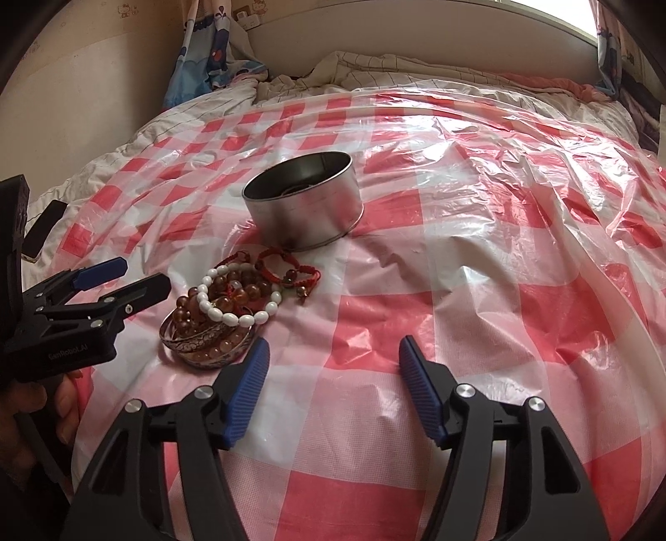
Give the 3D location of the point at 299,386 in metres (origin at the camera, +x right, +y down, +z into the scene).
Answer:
(-0.017, 0.051, 0.114)

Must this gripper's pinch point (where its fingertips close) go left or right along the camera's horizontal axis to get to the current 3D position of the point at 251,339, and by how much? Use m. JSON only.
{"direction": "left", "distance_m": 0.053}

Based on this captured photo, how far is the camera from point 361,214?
207 mm

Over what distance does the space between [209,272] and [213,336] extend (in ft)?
0.177

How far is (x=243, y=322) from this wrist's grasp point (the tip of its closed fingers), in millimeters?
59

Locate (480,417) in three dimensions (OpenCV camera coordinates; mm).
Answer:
(44, 42, 60)

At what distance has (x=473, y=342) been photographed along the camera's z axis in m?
0.113

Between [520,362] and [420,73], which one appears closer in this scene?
[520,362]

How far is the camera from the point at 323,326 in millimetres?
147

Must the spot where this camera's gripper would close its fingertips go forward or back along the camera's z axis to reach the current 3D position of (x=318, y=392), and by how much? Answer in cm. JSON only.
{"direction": "back", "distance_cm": 1.9}

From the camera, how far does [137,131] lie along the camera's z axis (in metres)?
0.456

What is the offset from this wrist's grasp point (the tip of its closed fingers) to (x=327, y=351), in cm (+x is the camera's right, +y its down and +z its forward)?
(-0.5, 0.2, 0.4)

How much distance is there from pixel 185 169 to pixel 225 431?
51.9cm

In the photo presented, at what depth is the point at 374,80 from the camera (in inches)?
25.57

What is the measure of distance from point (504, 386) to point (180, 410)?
129 millimetres

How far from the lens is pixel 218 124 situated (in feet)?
1.747

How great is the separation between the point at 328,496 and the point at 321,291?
0.120 metres

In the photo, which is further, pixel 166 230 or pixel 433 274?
pixel 166 230

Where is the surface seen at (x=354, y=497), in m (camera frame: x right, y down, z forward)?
(0.007, 0.082, 0.071)

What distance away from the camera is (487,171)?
0.193 metres

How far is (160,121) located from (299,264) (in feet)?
2.190

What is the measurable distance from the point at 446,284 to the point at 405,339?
49 mm

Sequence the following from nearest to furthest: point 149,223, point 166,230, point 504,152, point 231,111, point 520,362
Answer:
point 520,362 < point 504,152 < point 166,230 < point 149,223 < point 231,111

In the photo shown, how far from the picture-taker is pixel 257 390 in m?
0.098

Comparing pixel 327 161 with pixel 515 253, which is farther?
pixel 327 161

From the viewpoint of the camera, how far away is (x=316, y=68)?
2.413ft

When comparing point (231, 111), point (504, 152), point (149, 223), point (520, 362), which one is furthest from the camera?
point (231, 111)
